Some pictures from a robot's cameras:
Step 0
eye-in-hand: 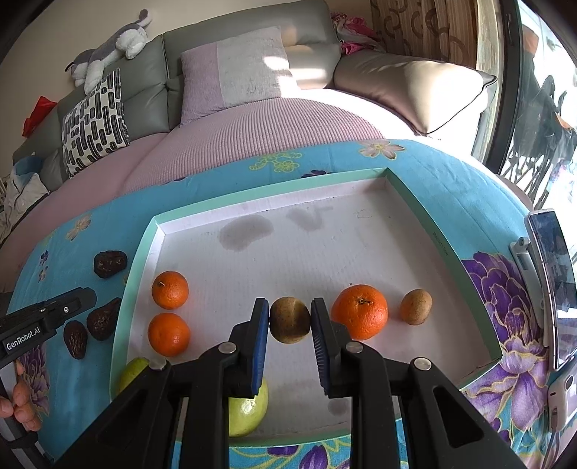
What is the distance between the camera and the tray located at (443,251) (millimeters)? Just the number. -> 167
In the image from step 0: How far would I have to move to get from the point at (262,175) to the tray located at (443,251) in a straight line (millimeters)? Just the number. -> 250
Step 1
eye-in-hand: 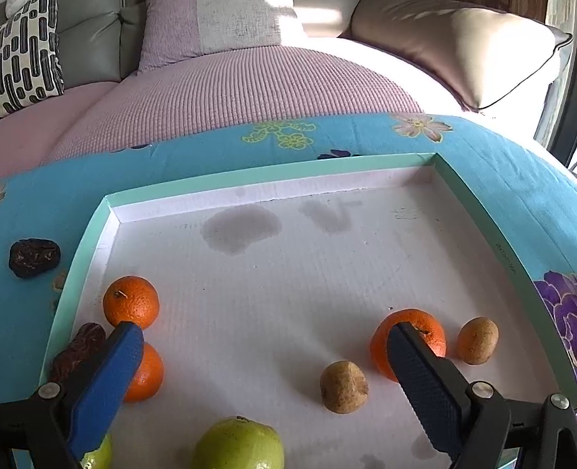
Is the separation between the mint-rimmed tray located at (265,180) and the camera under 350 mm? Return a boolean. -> True
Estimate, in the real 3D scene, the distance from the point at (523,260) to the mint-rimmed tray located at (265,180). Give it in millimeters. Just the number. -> 218
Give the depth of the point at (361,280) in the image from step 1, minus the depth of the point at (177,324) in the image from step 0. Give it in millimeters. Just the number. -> 50
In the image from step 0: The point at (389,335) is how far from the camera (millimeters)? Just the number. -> 145
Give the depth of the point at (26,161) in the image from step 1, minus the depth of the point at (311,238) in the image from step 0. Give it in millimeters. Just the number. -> 202
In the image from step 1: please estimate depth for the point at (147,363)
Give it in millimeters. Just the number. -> 138
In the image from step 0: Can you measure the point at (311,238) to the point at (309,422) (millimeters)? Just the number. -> 162
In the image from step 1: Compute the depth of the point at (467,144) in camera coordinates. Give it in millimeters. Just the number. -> 316
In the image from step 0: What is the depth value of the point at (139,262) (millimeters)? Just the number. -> 202
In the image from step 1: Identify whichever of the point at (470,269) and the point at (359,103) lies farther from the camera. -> point at (359,103)
